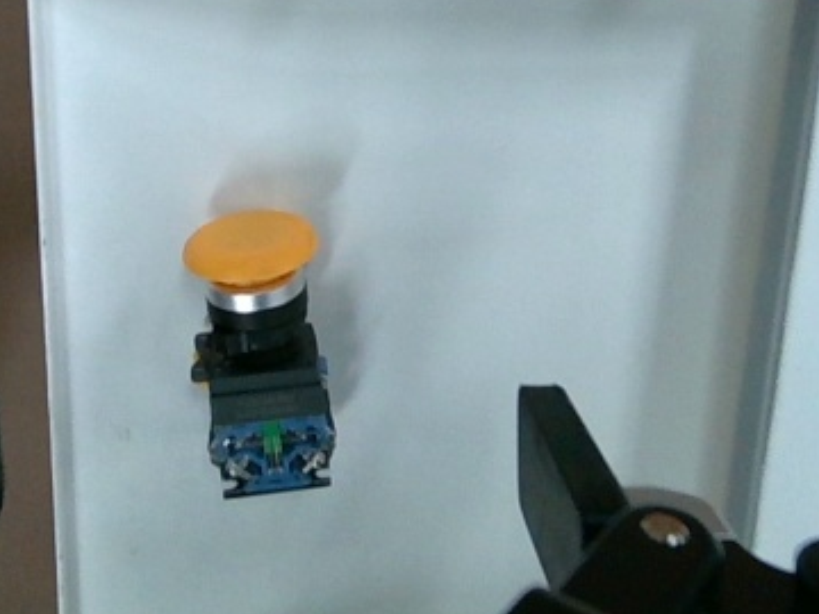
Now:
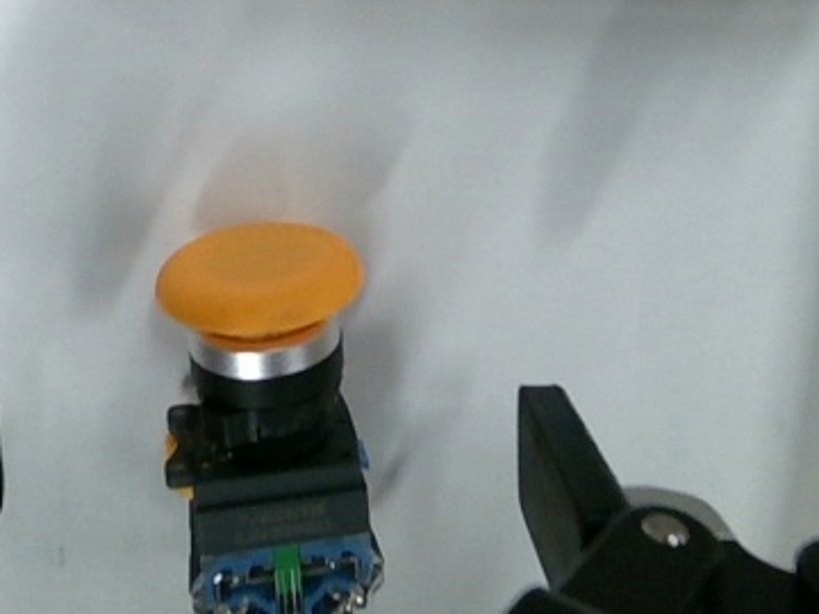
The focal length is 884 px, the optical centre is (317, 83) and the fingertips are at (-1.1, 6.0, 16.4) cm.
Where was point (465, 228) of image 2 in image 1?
[400, 212]
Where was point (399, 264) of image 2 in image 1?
[353, 237]
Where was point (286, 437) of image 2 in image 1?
[267, 350]
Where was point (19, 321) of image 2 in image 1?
[97, 275]
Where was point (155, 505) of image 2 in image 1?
[189, 401]
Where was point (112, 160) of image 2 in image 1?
[156, 168]
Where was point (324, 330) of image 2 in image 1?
[292, 279]
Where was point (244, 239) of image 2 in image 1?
[240, 222]
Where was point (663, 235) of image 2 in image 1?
[548, 218]
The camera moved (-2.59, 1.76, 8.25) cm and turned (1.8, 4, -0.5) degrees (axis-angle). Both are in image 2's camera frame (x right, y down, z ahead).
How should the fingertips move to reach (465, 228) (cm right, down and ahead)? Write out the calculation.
In image 1: (400, 212)
Lens distortion: small
With the camera's turn undone = (400, 212) rotated by (-1.8, -4, 0.5) degrees = (337, 240)
Parallax in x = 337 - 465 = -128 px
Pixels from centre = 337 - 317 = 20 px
Depth = (focal length * move right - pixels from centre * move ahead) / parallax = (884 * (-2.59) - 20 * 8.25) / (-128) = (-2289.56 - 165) / (-128) = -2454.56 / (-128) = 19.2 cm
Right of the camera = (x - centre x) * depth / focal length = (465 - 317) * 19.2 / 884 = 3.2 cm
Down from the camera = (y - centre y) * depth / focal length = (228 - 83) * 19.2 / 884 = 3.1 cm
From the fingertips = (right, down, depth) - fingertips = (3.2, 3.1, 19.2) - (-1.1, 6.0, 16.4) = (4.3, -2.9, 2.8) cm
Between the fingers? no
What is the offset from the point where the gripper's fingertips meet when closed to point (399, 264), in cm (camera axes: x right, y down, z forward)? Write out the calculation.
In image 1: (353, 237)
Lens distortion: small
With the camera's turn undone = (353, 237) rotated by (-1.8, -4, 0.5) degrees = (290, 266)
Parallax in x = 290 - 399 = -109 px
Pixels from centre = 290 - 317 = -27 px
Depth = (focal length * move right - pixels from centre * move ahead) / parallax = (884 * (-2.59) - (-27) * 8.25) / (-109) = (-2289.56 - (-222.75)) / (-109) = -2066.81 / (-109) = 19.0 cm
Right of the camera = (x - centre x) * depth / focal length = (399 - 317) * 19.0 / 884 = 1.8 cm
Down from the camera = (y - centre y) * depth / focal length = (264 - 83) * 19.0 / 884 = 3.9 cm
From the fingertips = (right, down, depth) - fingertips = (1.8, 3.9, 19.0) - (-1.1, 6.0, 16.4) = (2.9, -2.1, 2.6) cm
Between the fingers? no
